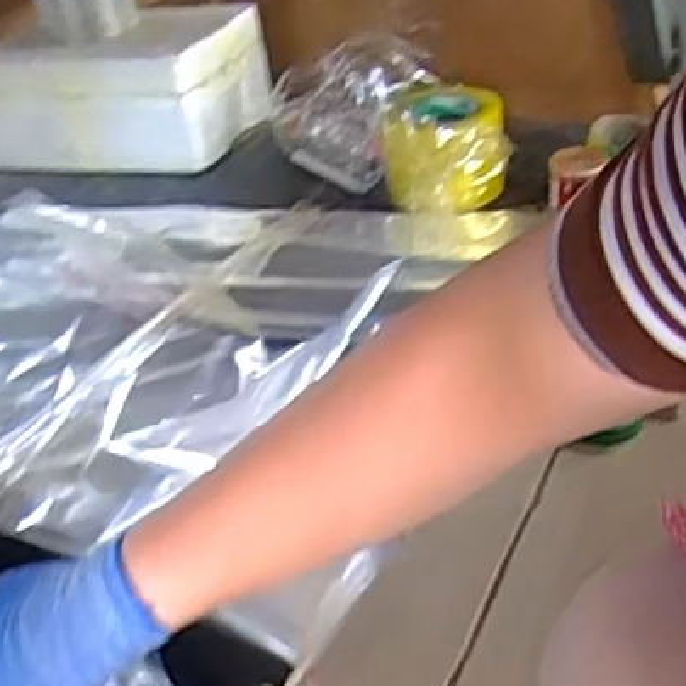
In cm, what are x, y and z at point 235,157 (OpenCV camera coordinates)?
(-12.8, -21.9, 115.5)

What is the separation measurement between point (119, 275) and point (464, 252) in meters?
0.332

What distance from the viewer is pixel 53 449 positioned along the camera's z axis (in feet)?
2.339

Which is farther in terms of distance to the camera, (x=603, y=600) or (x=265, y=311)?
(x=265, y=311)

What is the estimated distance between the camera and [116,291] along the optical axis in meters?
0.890

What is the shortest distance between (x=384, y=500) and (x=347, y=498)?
0.70 inches

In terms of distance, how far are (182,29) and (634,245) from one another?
3.070ft

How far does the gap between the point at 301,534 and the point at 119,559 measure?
0.087 m

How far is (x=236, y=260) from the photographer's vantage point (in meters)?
0.945

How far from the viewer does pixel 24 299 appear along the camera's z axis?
90.9 centimetres

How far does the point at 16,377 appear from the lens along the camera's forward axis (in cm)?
81.9

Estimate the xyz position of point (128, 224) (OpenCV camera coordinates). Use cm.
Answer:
(-21.5, -11.7, 97.3)

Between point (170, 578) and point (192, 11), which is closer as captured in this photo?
point (170, 578)

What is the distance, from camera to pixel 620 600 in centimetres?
45.5

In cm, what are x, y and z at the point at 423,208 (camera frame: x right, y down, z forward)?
(8.1, -13.3, 96.2)

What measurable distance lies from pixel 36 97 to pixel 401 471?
81.9 centimetres

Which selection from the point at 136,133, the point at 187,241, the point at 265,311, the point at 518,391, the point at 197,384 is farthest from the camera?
the point at 136,133

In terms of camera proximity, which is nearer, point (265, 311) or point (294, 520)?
point (294, 520)

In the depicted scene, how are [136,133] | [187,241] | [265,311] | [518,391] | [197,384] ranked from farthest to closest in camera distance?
1. [136,133]
2. [187,241]
3. [265,311]
4. [197,384]
5. [518,391]

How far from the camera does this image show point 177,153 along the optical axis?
1.159 meters

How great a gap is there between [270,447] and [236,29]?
32.21 inches

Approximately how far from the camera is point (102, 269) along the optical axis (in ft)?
3.074

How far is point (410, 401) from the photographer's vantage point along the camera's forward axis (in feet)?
1.428
